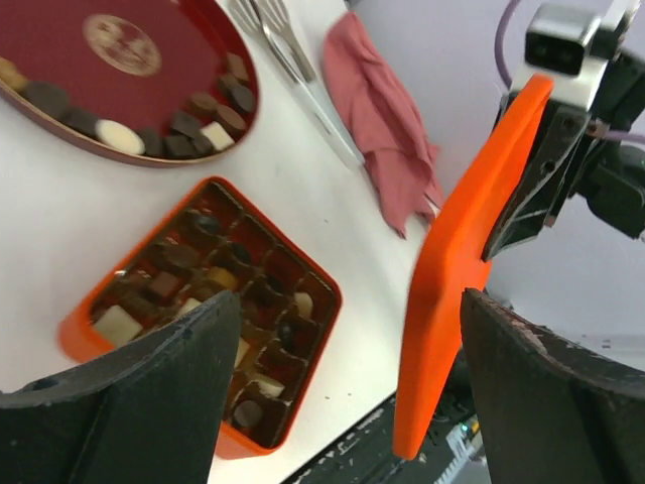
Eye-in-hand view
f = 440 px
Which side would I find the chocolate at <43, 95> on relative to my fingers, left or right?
left
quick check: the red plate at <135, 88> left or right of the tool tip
left
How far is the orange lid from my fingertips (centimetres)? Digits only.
4.0
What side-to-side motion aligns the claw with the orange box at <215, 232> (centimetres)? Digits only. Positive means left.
12.4
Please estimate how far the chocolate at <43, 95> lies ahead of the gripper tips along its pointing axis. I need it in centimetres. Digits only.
23.5
